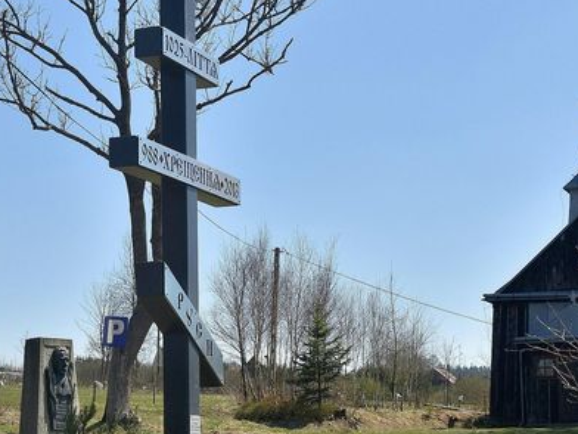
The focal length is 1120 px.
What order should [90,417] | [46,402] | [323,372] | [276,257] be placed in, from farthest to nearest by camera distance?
[276,257] → [323,372] → [46,402] → [90,417]

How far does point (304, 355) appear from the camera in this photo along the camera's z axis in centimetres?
3424

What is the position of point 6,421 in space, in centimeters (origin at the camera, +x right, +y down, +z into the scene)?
(-678, 492, 2706)

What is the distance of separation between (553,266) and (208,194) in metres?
30.4

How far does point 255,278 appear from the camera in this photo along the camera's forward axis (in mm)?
45531

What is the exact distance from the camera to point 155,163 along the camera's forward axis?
9419mm

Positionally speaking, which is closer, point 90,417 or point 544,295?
point 90,417

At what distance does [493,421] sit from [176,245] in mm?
30491

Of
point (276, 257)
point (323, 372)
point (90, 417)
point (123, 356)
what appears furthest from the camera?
point (276, 257)

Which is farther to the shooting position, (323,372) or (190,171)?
(323,372)

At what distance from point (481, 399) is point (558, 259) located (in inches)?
792

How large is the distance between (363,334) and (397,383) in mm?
4365

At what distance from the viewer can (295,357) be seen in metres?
35.3

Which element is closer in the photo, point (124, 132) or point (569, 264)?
point (124, 132)

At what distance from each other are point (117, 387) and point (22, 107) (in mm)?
7134

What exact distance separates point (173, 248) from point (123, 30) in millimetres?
18350

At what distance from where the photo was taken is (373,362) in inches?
2188

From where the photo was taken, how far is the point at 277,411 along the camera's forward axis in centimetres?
3287

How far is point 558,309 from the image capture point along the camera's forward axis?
38677mm

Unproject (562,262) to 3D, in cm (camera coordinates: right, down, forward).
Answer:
(965, 158, 3887)

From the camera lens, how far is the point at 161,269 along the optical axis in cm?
913

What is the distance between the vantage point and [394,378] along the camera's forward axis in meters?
51.8

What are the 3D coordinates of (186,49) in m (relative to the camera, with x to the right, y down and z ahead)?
(-0.92, -1.50, 10.21)
